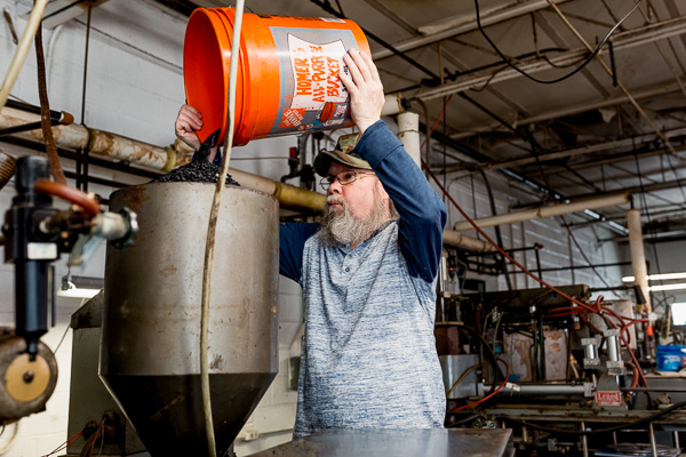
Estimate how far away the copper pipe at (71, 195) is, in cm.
54.2
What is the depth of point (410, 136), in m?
3.314
